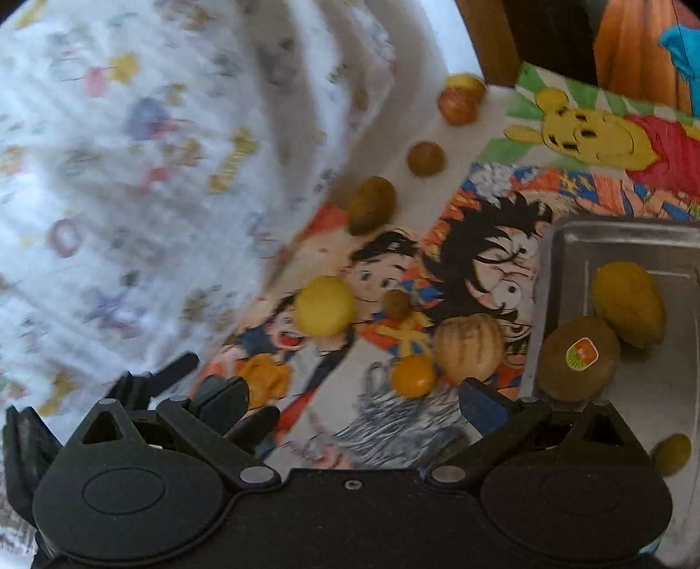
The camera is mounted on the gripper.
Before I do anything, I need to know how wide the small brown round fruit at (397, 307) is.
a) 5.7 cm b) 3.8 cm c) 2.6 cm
c
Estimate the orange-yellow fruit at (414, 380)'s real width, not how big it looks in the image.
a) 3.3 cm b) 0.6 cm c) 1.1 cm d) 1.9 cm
a
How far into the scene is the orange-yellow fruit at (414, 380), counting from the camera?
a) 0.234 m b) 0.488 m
a
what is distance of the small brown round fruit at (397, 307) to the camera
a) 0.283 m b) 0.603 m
a
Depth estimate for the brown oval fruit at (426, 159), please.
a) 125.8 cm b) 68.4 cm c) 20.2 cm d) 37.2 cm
d
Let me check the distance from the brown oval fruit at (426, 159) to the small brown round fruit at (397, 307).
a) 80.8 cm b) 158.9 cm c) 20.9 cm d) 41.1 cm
c
